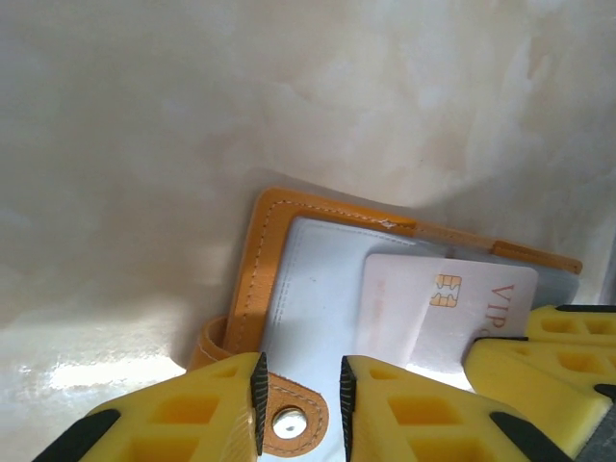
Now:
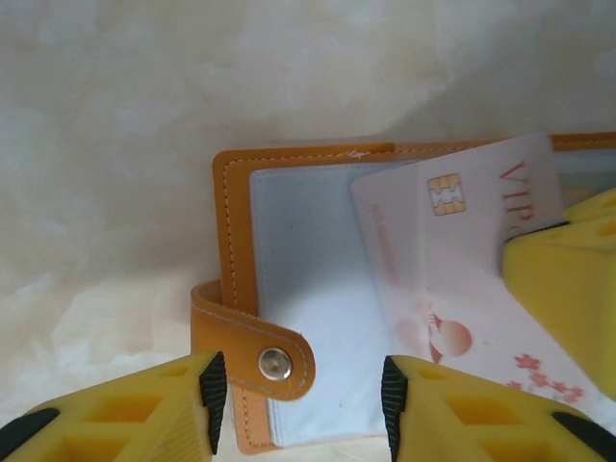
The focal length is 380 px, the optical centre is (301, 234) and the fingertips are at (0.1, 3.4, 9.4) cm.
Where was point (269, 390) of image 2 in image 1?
[274, 447]
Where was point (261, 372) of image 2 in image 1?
[273, 430]
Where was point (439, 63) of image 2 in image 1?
[463, 159]
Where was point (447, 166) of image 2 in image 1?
[455, 268]
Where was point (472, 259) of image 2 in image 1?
[443, 345]
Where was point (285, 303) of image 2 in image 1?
[284, 353]
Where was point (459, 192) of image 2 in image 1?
[456, 291]
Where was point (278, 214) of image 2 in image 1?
[303, 263]
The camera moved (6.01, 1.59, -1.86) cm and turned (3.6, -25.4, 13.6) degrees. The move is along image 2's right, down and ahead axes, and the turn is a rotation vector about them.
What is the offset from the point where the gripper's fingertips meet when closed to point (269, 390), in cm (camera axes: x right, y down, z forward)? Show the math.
Same point in image 1: (274, 447)
Lens distortion: small
With the camera's turn undone = (274, 447) rotated by (-3.6, 25.4, -13.6) degrees = (515, 483)
Disparity in x = 515 - 269 = 246 px
Pixels from centre = 515 - 301 = 214 px
Depth = (focal length * move right - pixels from centre * move ahead) / disparity = (380 * 6.01 - 214 * (-1.86)) / 246 = (2283.8 - (-398.04)) / 246 = 2681.84 / 246 = 10.9 cm
Right of the camera = (x - centre x) * depth / focal length = (269 - 301) * 10.9 / 380 = -0.9 cm
Down from the camera = (y - centre y) * depth / focal length = (390 - 234) * 10.9 / 380 = 4.5 cm
Offset = (right, down, depth) - fingertips = (-0.9, 4.5, 10.9) - (0.1, 3.4, 9.4) = (-1.0, 1.1, 1.5) cm
Between the fingers? maybe
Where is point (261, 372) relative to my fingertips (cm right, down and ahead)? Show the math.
Same point in image 1: (273, 430)
Lens distortion: small
With the camera's turn undone = (273, 430) rotated by (-3.6, 25.4, -13.6) degrees = (508, 463)
Disparity in x = 508 - 261 = 247 px
Pixels from centre = 508 - 301 = 207 px
Depth = (focal length * move right - pixels from centre * move ahead) / disparity = (380 * 6.01 - 207 * (-1.86)) / 247 = (2283.8 - (-385.02)) / 247 = 2668.82 / 247 = 10.8 cm
Right of the camera = (x - centre x) * depth / focal length = (261 - 301) * 10.8 / 380 = -1.1 cm
Down from the camera = (y - centre y) * depth / focal length = (372 - 234) * 10.8 / 380 = 3.9 cm
Offset = (right, down, depth) - fingertips = (-1.1, 3.9, 10.8) - (0.1, 3.4, 9.4) = (-1.2, 0.5, 1.4) cm
Between the fingers? maybe
